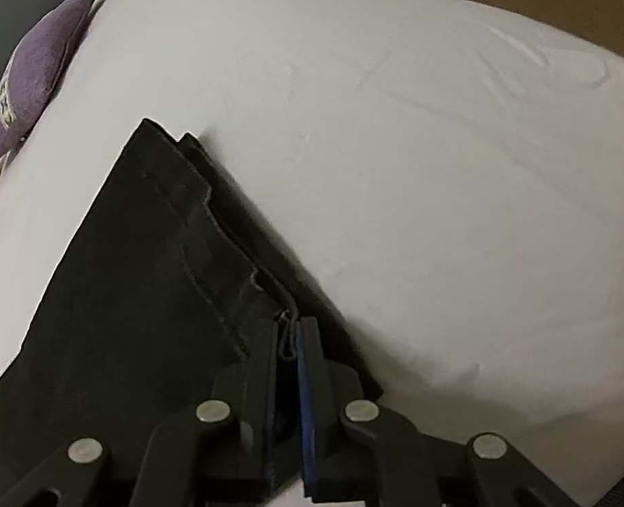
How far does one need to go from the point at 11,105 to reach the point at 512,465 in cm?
101.0

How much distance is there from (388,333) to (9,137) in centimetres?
98.1

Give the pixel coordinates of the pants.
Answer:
(145, 281)

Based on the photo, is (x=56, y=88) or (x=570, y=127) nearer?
(x=570, y=127)

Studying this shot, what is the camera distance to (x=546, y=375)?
117 millimetres

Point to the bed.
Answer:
(487, 157)

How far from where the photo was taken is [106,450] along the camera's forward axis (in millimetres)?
65

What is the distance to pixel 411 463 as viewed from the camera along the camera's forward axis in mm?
67

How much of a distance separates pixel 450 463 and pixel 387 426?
0.60 inches

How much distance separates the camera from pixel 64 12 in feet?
2.44

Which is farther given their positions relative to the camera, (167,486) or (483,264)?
(483,264)

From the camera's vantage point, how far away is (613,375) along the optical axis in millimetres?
104

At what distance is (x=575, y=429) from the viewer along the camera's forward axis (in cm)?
10.6

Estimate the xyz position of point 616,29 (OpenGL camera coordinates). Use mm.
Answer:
(706, 479, -658)

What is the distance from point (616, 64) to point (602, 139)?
0.132 feet

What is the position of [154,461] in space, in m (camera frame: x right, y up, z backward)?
(-0.026, -0.037, -0.063)

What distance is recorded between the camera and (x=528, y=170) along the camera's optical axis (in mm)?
138

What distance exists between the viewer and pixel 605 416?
10.1 cm

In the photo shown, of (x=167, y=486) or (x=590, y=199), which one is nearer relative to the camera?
(x=167, y=486)
